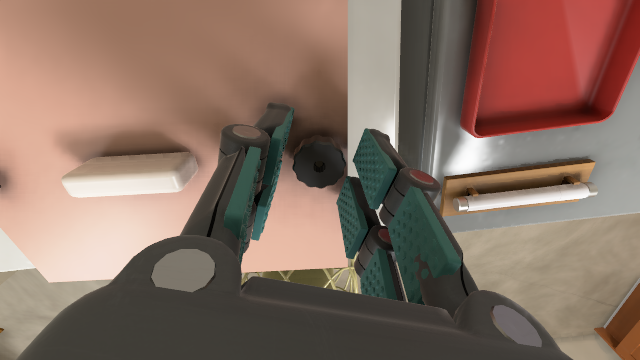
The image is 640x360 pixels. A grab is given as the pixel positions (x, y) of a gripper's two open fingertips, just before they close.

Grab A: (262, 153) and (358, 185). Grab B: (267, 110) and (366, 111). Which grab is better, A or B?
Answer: A

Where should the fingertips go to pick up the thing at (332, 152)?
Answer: [[273, 156], [363, 154]]

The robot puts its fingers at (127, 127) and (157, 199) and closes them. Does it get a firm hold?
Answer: Yes

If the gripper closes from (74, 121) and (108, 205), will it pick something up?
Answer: Yes

